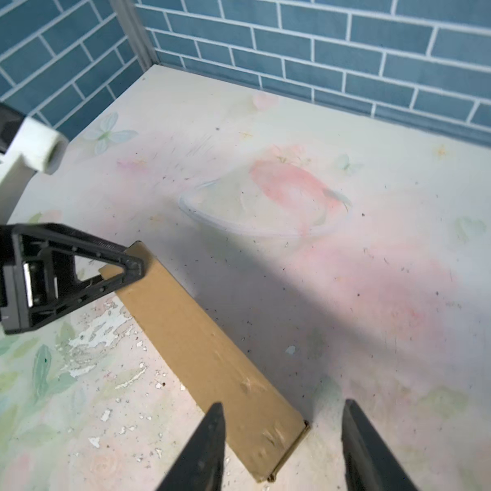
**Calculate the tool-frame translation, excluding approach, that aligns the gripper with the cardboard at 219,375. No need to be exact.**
left: 4 cm / down: 6 cm

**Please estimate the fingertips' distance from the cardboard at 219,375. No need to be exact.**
11 cm

